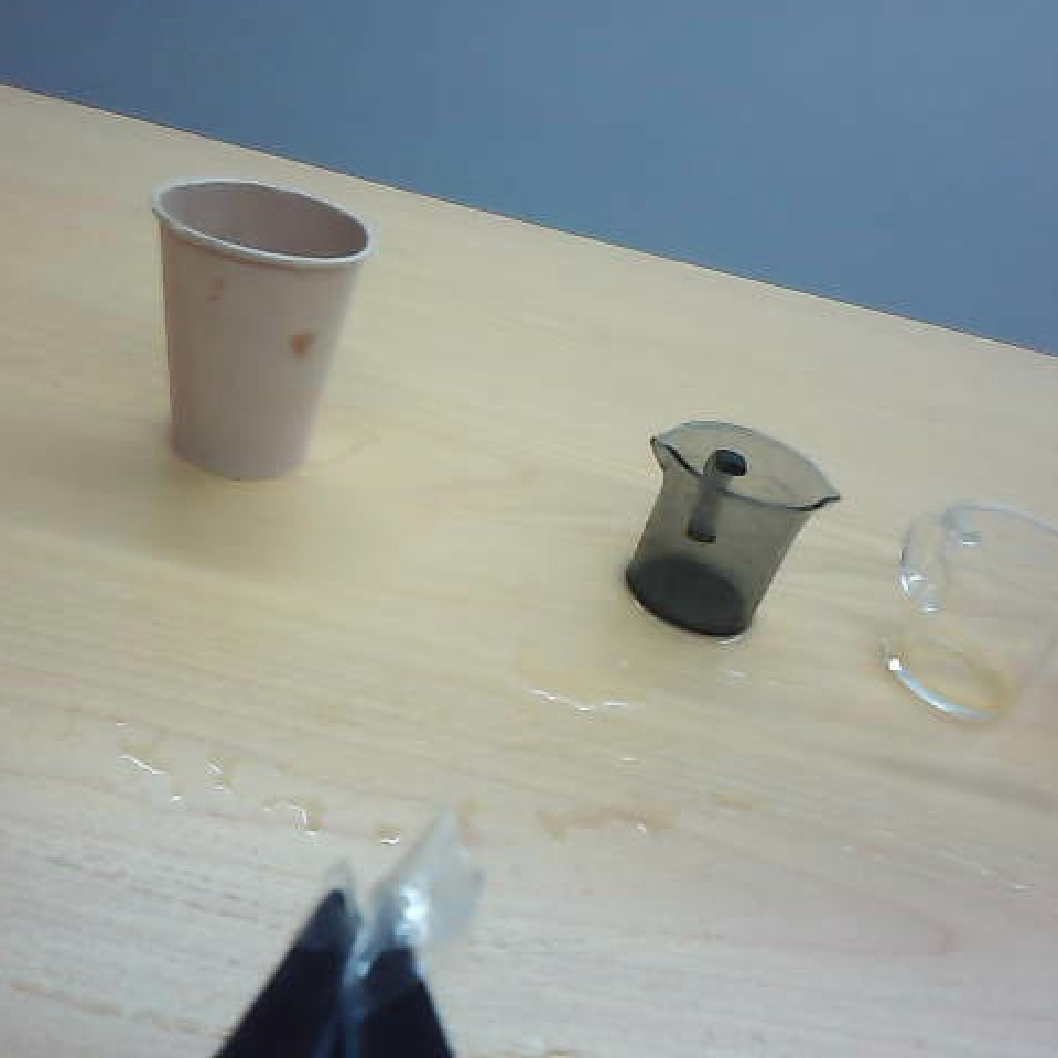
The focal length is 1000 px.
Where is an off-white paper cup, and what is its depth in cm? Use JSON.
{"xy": [261, 258], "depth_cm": 32.5}
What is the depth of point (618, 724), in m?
0.319
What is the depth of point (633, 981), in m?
0.245
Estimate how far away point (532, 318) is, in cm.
58.8
